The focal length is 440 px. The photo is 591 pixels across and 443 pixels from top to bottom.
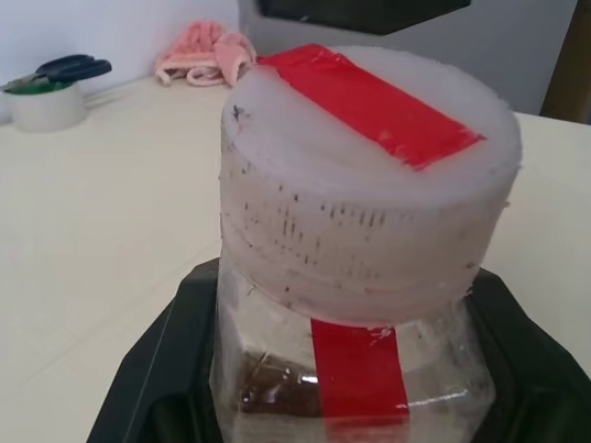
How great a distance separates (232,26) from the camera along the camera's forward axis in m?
0.78

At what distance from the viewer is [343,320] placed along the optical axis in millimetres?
60

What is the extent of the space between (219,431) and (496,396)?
40mm

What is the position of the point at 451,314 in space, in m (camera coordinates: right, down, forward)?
(0.024, 0.014, 0.067)

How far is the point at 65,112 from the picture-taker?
0.52 metres

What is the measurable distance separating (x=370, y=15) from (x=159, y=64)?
66.4cm

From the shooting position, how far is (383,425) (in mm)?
58

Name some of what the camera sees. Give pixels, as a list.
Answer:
- white cap (369, 172)

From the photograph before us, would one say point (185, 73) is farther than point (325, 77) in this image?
Yes

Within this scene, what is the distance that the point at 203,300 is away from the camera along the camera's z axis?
71 mm

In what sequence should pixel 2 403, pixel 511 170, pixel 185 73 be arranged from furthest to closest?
pixel 185 73 > pixel 2 403 > pixel 511 170

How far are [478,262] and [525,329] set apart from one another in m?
0.01

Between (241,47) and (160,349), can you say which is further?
(241,47)

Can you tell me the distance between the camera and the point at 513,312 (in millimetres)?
69

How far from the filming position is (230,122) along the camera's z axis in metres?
0.06

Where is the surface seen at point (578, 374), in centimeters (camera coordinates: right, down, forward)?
(4.0, 2.2, 6.1)

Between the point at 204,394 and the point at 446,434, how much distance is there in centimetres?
3.5

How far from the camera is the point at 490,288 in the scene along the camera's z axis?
2.91 inches
